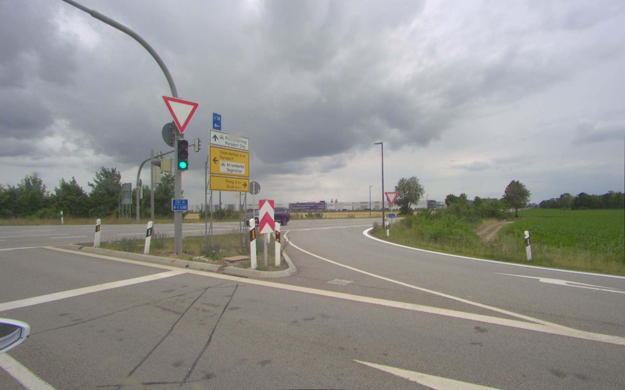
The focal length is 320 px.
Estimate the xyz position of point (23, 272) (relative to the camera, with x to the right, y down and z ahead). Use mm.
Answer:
(-6522, 1545, 7206)

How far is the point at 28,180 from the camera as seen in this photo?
124 ft

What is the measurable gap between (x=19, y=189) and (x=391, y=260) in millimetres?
45410

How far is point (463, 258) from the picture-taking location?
11.2 meters

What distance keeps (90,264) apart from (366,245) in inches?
405

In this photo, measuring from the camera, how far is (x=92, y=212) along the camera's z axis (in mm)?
38458

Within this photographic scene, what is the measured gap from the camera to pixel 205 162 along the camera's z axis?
492 inches

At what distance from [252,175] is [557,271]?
10.9 meters

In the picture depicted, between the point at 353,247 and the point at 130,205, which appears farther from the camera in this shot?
the point at 130,205

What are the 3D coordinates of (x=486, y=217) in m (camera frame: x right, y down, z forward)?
(42.98, 3.96, 79.17)

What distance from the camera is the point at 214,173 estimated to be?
40.8 ft

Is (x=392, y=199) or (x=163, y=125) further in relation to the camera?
(x=392, y=199)

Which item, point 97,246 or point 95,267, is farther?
point 97,246

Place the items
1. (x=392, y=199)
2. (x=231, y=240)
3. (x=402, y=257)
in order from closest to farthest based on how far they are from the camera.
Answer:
(x=402, y=257)
(x=231, y=240)
(x=392, y=199)

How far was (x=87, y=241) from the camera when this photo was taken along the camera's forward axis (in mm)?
13525

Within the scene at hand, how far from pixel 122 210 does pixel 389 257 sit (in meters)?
38.1

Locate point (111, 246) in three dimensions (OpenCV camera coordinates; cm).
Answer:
(-770, 167, 1220)

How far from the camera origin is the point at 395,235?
68.6 ft

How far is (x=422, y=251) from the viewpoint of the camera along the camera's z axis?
44.0 feet

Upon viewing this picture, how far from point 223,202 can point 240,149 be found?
32199mm

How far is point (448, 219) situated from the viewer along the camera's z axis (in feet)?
75.2

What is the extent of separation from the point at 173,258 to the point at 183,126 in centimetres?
398

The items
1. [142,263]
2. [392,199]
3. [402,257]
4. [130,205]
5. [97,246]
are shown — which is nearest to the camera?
[142,263]
